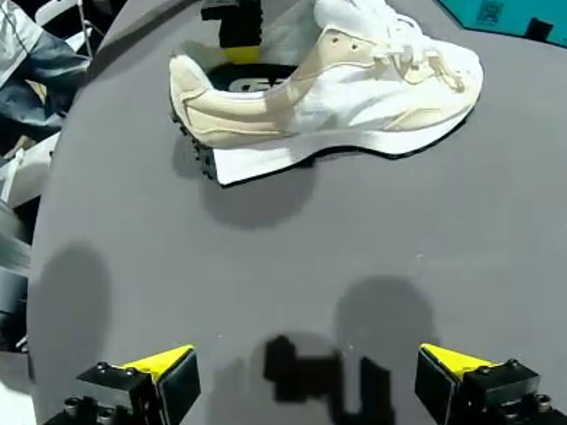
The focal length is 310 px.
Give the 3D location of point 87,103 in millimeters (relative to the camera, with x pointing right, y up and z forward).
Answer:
(-301, 173, 379)

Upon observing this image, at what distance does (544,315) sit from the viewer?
0.586 feet

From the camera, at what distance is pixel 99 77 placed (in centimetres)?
40.6

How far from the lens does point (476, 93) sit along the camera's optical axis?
23.1cm

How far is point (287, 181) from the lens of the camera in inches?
10.43

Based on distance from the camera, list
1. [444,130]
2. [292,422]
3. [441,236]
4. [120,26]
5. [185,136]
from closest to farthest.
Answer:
[292,422], [441,236], [444,130], [185,136], [120,26]

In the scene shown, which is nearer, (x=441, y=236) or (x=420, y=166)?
(x=441, y=236)

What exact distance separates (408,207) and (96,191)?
0.320 meters

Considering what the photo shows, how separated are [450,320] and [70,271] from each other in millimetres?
360

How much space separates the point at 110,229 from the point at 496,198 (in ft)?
1.217

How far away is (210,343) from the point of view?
216mm

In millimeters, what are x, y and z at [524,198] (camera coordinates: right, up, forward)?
(226, 19, 225)

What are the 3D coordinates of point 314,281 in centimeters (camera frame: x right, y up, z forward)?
(2.3, -5.1, 22.5)

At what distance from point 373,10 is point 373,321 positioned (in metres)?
0.222

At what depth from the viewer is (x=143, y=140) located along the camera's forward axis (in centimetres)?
31.6

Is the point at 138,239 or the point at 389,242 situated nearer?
the point at 389,242

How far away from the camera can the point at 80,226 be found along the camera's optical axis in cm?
28.3

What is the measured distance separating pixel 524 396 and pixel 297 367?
170 millimetres

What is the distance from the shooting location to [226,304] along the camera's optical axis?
227 millimetres

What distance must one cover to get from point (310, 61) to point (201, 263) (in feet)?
0.574

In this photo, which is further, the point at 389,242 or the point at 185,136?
the point at 185,136

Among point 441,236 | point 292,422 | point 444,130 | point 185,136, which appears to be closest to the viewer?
point 292,422

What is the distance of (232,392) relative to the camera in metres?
0.198
